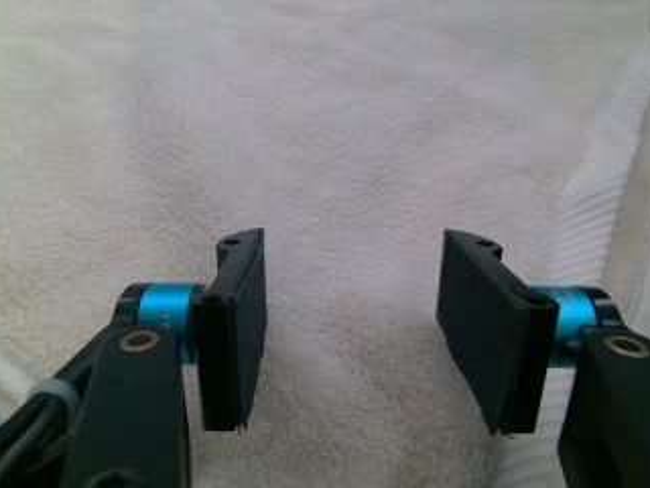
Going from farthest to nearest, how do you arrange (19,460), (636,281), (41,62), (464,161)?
(41,62) > (464,161) > (636,281) > (19,460)

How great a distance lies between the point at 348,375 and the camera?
0.386ft

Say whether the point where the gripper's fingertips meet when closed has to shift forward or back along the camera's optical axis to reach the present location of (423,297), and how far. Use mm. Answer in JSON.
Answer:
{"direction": "forward", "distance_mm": 20}

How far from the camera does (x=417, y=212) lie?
0.507 feet

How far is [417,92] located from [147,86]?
4.57 inches

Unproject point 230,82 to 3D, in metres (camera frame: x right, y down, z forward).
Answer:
(-0.041, -0.070, 0.189)

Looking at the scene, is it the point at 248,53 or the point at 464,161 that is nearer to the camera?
the point at 464,161

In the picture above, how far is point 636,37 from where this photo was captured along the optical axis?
23.5 centimetres

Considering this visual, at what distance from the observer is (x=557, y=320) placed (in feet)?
0.23

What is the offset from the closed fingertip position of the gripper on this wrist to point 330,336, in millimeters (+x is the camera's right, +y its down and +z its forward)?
(-5, 18, 10)

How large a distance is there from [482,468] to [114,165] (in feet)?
0.48

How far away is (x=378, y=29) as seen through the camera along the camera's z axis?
22.8cm

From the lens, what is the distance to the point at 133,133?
16.5cm

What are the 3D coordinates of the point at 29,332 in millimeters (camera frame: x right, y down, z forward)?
(-82, 24, 118)

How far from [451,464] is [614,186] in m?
0.12

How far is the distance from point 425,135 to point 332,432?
4.72 inches

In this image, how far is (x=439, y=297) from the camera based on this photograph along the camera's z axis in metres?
0.12

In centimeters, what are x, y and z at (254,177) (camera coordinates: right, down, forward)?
(-2.5, -2.4, 15.7)

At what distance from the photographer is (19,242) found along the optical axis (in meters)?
0.13

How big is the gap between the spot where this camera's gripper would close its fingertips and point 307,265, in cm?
2.6

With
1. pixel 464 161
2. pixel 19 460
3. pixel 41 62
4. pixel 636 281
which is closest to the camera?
pixel 19 460

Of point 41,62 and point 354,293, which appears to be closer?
point 354,293

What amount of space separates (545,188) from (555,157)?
0.02 metres

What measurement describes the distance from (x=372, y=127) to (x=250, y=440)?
0.12m

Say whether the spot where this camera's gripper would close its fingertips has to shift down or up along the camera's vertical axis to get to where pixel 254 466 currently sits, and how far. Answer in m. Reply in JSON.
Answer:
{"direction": "down", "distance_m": 0.045}

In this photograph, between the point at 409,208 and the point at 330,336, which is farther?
the point at 409,208

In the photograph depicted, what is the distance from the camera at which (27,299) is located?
0.12 metres
